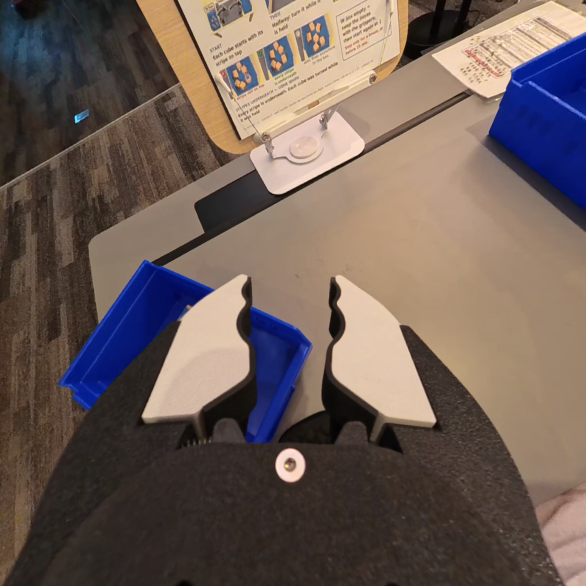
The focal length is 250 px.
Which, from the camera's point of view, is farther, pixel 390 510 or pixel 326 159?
pixel 326 159

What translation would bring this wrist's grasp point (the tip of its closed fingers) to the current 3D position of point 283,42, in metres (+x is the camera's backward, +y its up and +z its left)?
(-0.190, 0.332, 0.013)

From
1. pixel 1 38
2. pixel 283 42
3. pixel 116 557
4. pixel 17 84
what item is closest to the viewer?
pixel 116 557

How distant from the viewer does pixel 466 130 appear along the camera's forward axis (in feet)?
1.575

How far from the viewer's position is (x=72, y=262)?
165.4 centimetres

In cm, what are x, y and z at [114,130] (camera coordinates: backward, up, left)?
(-214.0, 141.7, 155.3)

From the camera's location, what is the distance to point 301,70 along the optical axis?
35.9 centimetres

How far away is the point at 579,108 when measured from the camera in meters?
0.444

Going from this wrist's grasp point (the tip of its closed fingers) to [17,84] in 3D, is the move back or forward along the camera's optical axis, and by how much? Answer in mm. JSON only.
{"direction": "forward", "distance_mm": 2872}

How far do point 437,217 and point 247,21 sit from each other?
0.394 meters

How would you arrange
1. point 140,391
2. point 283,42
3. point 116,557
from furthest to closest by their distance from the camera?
point 283,42
point 140,391
point 116,557

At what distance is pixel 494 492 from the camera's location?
0.163 ft

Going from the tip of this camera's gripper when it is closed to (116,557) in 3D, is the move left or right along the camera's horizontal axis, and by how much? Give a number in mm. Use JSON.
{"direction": "left", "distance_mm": 27}

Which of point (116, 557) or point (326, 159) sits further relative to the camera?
point (326, 159)

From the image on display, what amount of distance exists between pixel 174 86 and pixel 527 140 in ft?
9.116

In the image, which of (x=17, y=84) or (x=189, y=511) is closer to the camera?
(x=189, y=511)

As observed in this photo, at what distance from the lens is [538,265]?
0.369 m

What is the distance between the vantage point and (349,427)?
60 millimetres

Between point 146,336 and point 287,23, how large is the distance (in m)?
0.516

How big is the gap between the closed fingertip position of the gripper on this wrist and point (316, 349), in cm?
26.9

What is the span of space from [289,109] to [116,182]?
2.064 meters

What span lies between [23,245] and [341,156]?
2.495 m

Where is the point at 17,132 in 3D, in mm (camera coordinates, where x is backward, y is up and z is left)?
(-2539, 1653, 2847)

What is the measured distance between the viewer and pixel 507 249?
0.386 metres

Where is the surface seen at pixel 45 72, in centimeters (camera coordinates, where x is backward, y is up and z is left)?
(-295.3, 264.5, 296.8)

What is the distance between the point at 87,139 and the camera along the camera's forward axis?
2.185 meters

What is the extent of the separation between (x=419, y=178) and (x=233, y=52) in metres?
0.361
